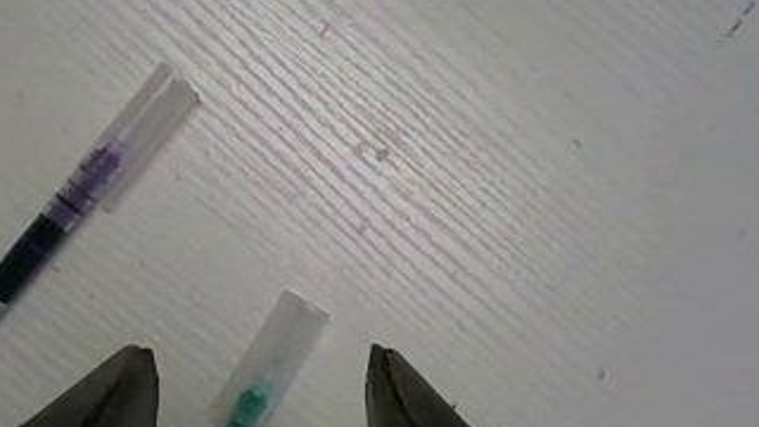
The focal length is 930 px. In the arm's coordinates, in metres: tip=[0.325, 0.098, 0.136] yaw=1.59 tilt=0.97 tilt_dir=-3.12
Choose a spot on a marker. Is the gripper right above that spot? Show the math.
Marker: at (164, 100)
Going straight down, the gripper lands at: (279, 359)
Offset right in the picture ≈ -0.034 m
Offset up in the picture ≈ 0.075 m
Picture right, in the arm's axes = (cos(yaw), sin(yaw)) = (cos(1.59), sin(1.59)) = (-0.019, 1.000)
Picture up, in the arm's axes = (-sin(yaw), cos(yaw)) = (-1.000, -0.019)
Move = offset right × picture right + offset up × picture up = -0.034 × (-0.019, 1.000) + 0.075 × (-1.000, -0.019) = (-0.074, -0.035) m
New position = tip + move = (0.325, 0.098) + (-0.074, -0.035) = (0.251, 0.063) m
Distance to move = √((-0.074)² + (-0.035)²) = 0.082 m
Lined up (within 0.02 m)? 0.082 ≥ 0.02, so no
